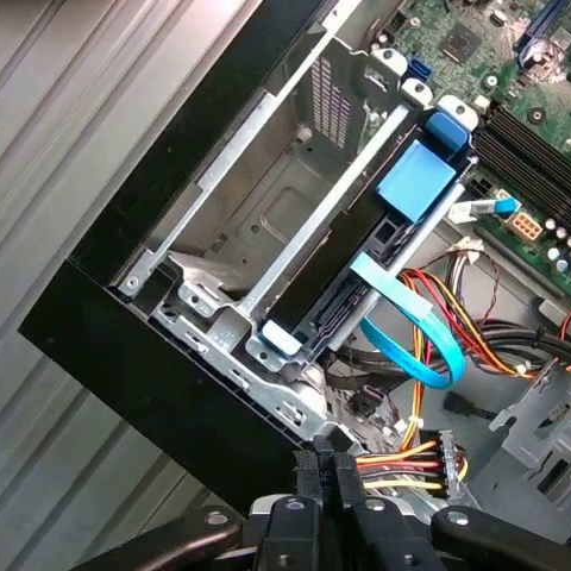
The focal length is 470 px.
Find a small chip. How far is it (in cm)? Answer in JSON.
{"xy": [462, 42], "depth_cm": 31.7}
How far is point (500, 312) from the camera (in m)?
0.33
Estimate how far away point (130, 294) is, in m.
0.18
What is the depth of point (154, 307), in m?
0.18
